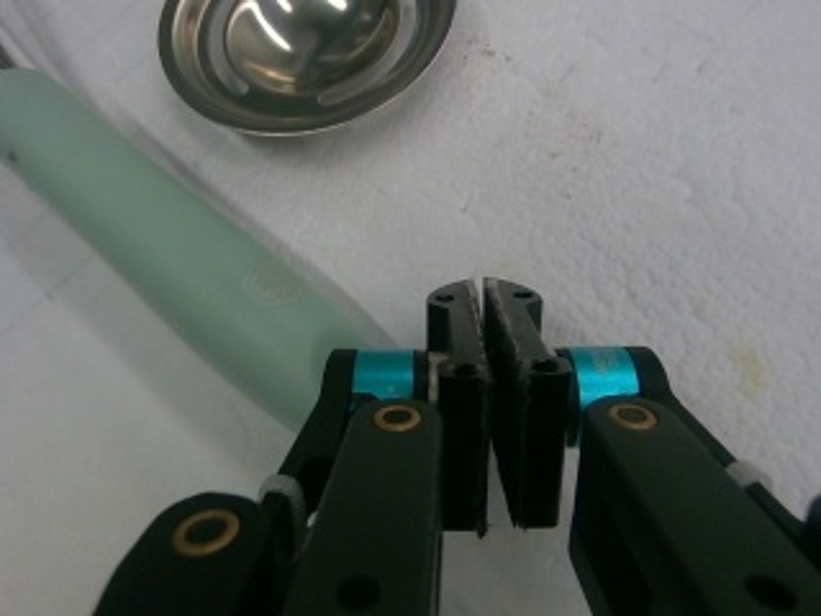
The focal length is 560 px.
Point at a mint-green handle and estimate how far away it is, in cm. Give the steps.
Location: (260, 319)
Edge pixels: (128, 281), (195, 197)
Size in pixels = sqrt((195 - 128)**2 + (281 - 197)**2) = 107 px
Physical size ~ 2.4 cm
Depth = focal length * physical size / size in pixels = 560 * 2.4 / 107 = 12.6 cm
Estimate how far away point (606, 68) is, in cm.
13.1
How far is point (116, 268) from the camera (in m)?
0.129
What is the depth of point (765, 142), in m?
0.120
